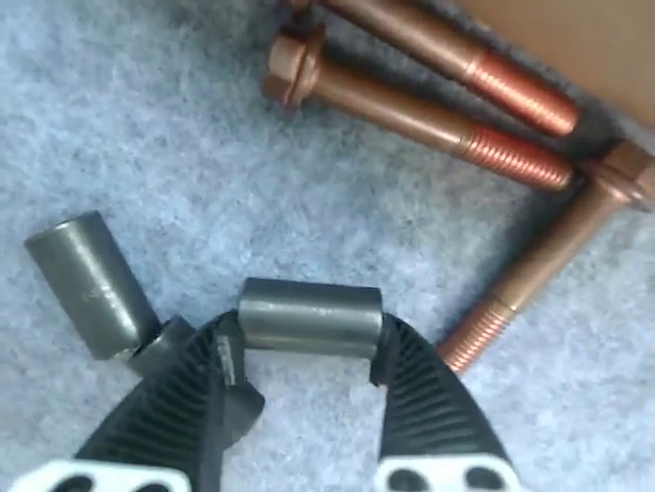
How far back from the lens is the cardboard box at (604, 42), in inches? Digits only. Answer: 2.8
How far back from the lens is the dark grey sleeve at (310, 315), in inches? Digits only. Answer: 4.1
How far back from the lens is pixel (550, 120), in inches? Digits only. Answer: 3.8
How far back from the lens is pixel (532, 293), in inches? Digits only. Answer: 4.3
How far back from the lens is pixel (369, 252), in inches? Digits only. Answer: 4.5
How far back from the lens is pixel (206, 114), in inches? Digits only. Answer: 4.2
